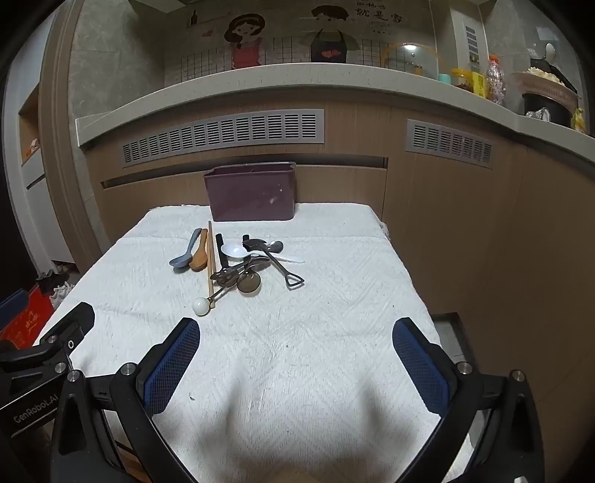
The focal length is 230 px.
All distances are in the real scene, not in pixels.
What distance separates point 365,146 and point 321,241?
258 millimetres

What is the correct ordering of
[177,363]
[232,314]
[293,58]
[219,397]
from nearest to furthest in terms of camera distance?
[177,363] < [219,397] < [232,314] < [293,58]

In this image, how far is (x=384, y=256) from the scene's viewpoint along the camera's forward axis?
352mm

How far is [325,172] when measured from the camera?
1.666 ft

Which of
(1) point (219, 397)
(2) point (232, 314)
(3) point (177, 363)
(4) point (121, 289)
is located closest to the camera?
(3) point (177, 363)

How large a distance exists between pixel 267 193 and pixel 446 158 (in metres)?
0.447

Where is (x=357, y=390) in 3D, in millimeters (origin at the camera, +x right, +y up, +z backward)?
(55, -126, -174)

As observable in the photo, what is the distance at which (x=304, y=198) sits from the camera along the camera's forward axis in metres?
0.545

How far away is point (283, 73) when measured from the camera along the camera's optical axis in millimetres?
368

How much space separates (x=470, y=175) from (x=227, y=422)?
699 millimetres

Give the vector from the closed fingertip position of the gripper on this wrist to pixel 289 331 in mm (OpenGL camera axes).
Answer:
(-8, -50, -108)

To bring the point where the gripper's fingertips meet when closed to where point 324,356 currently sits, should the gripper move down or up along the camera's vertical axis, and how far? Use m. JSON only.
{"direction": "down", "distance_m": 0.067}

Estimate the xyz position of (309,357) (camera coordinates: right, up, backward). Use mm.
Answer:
(13, -105, -209)

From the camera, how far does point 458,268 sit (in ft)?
2.011

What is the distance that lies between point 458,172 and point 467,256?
0.941ft

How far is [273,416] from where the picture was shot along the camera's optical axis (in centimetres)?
15.6

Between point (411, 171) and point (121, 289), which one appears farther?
point (411, 171)

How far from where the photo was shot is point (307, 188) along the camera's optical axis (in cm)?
53.1

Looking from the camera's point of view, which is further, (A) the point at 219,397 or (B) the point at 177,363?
(A) the point at 219,397

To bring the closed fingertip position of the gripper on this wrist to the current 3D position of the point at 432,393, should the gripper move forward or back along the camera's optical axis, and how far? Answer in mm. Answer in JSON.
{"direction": "back", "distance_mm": 67}

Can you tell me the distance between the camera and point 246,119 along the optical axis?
1.471 feet

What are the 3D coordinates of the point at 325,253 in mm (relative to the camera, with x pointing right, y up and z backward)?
(46, -3, -363)

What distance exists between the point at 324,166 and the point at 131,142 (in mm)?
551

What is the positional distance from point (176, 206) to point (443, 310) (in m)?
0.966

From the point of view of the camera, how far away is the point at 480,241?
1.813ft

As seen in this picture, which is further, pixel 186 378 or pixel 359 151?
pixel 359 151

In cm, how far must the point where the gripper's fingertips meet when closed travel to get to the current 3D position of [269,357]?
10.9
